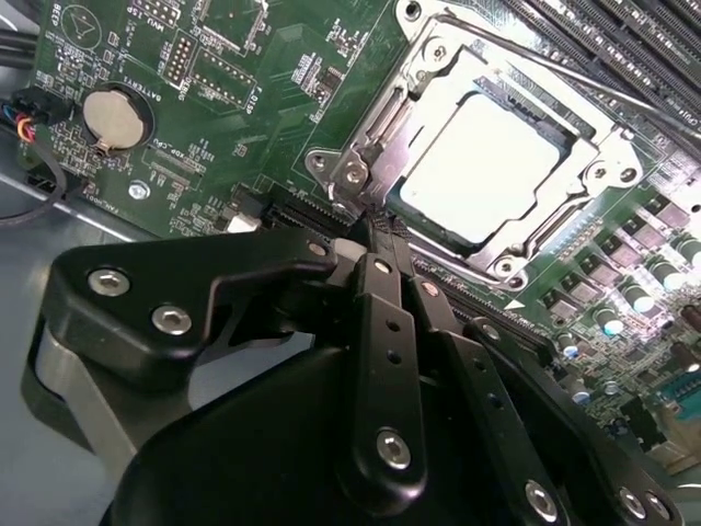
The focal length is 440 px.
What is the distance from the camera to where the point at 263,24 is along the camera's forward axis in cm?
13.2

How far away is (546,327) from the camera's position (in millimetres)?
191

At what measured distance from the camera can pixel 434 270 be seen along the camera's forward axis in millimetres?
177

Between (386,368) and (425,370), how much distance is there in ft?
0.08

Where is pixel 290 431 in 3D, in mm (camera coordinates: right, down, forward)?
(-9, 26, 67)

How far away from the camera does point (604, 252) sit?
166 mm

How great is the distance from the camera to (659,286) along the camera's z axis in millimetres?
176

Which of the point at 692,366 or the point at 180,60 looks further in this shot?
the point at 692,366

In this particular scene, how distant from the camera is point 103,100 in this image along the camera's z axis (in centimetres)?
14.1

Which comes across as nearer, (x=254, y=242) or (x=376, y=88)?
(x=254, y=242)

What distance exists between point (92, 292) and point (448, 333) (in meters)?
0.07

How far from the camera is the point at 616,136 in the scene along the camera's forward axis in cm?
14.2

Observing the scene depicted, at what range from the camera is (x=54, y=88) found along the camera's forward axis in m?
0.14

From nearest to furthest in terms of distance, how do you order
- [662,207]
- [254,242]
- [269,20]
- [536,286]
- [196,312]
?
[196,312] → [254,242] → [269,20] → [662,207] → [536,286]

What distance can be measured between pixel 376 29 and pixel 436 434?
115 mm

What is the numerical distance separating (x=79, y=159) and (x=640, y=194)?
0.673 feet

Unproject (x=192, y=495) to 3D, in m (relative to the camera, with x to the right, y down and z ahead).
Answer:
(-0.019, 0.029, 0.053)
